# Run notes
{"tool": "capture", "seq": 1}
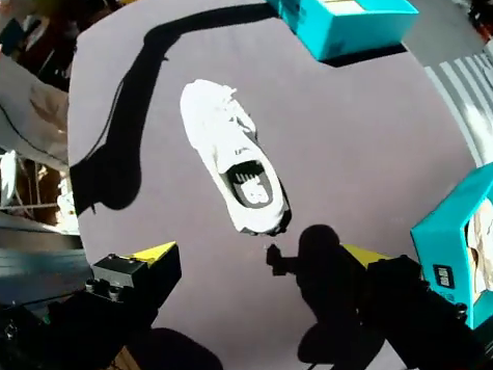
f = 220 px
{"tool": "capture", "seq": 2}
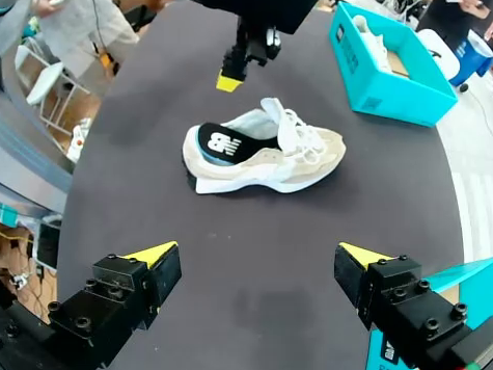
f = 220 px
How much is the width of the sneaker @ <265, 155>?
I'd say 147 mm.

